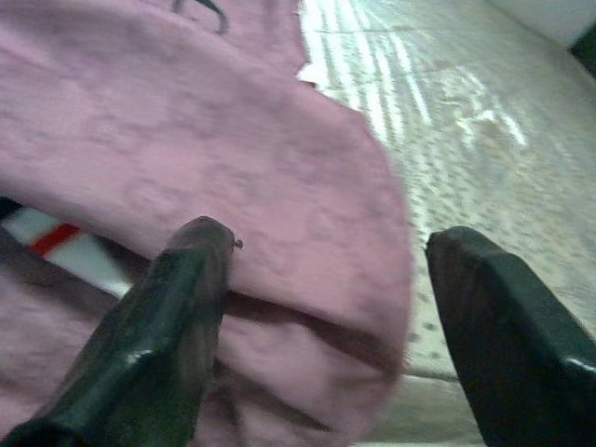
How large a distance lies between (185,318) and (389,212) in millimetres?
96

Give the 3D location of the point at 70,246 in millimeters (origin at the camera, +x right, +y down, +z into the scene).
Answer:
(-63, 7, 105)

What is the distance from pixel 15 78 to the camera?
0.110 meters

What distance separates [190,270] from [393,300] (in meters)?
0.079

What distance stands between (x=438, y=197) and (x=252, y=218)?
29.0 centimetres

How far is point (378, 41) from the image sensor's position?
1.791ft

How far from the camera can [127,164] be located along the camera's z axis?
105 mm

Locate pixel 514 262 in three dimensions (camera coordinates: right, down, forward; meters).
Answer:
(0.042, 0.008, 0.072)

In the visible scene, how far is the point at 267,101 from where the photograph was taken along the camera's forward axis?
0.125 metres

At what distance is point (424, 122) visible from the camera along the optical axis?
452mm

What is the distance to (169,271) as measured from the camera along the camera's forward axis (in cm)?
6.8

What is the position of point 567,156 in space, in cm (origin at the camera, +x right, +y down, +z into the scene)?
(46.3, -11.1, 63.6)

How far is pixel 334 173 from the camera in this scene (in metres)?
0.132

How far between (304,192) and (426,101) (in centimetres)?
43.2

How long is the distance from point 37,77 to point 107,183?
42 mm

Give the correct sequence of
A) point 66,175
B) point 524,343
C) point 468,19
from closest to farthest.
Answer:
point 524,343, point 66,175, point 468,19

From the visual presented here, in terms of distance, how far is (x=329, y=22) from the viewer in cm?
50.2

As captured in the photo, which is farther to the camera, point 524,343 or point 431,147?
point 431,147

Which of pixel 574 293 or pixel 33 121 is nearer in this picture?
pixel 33 121

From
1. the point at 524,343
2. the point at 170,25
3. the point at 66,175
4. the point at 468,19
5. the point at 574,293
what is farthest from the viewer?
the point at 468,19

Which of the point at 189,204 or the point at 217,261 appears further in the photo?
the point at 189,204

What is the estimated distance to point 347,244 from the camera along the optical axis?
125 millimetres

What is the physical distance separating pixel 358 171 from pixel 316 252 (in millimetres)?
35
